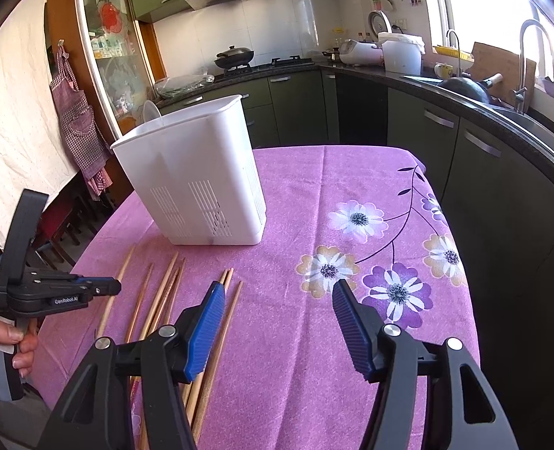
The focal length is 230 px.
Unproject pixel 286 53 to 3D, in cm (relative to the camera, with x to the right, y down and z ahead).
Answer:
(8.9, -157.4, 167.1)

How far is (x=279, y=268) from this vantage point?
0.234 m

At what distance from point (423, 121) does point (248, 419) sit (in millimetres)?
841

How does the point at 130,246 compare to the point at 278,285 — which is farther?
the point at 130,246

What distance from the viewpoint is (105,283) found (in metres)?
0.195

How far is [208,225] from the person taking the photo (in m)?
0.245

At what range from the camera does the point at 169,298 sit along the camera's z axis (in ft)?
0.737

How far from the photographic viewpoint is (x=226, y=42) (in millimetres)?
1529

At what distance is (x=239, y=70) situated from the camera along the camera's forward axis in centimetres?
152.3

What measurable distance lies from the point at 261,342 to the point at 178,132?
19.0 centimetres

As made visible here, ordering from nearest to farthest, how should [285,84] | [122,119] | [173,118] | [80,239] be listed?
[173,118]
[122,119]
[285,84]
[80,239]

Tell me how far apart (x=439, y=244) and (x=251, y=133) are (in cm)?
167.1

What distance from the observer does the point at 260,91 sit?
1.445 meters

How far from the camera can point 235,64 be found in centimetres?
144.8

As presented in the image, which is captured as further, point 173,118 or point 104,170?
point 104,170

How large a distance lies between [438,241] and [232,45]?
2.182 meters

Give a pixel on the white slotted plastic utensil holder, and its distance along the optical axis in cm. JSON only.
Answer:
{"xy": [199, 186], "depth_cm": 20.7}

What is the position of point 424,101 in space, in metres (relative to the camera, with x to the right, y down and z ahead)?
(0.467, -0.394, 0.535)
